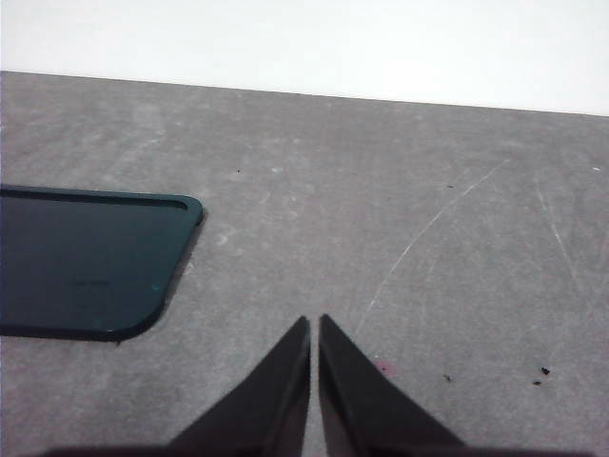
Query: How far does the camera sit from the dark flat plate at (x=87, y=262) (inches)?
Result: ~12.2 inches
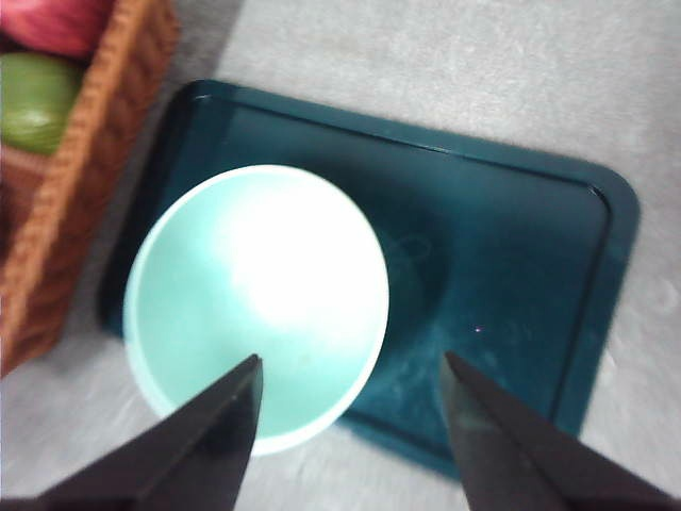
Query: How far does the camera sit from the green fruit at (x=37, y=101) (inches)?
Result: ~10.2 inches
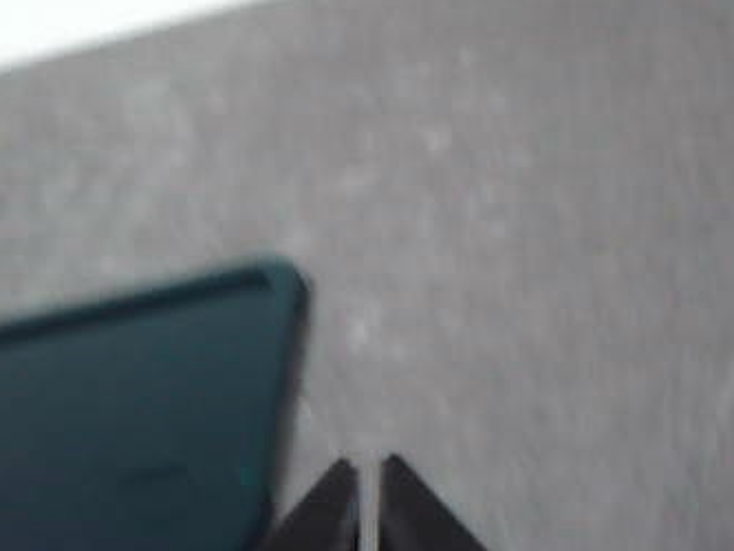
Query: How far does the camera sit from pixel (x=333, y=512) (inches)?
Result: ~4.1 inches
